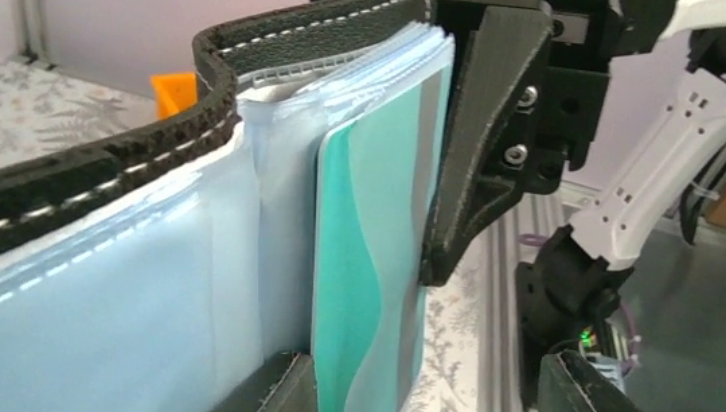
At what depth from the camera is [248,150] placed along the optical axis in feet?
0.24

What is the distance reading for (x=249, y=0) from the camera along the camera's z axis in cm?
79.6

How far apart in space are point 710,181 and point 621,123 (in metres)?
0.17

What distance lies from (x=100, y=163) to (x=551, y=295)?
59.0cm

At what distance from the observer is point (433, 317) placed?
2.138 ft

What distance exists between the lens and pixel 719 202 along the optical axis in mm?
854

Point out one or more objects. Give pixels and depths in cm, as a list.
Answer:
- teal card (367, 296): 10.3 cm

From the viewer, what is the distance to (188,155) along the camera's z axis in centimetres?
6.5

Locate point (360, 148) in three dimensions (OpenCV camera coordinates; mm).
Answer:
(0, -9, 88)

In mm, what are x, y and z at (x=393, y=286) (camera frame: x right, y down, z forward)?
(6, 16, 116)

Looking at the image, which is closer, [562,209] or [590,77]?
[590,77]

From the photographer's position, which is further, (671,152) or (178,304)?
(671,152)

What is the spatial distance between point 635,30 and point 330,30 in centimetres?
21.9

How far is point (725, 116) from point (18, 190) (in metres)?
0.51

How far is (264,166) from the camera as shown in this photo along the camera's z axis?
0.08 meters

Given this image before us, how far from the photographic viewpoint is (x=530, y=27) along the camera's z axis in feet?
0.52

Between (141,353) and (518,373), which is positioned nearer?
(141,353)

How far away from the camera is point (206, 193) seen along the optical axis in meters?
0.07
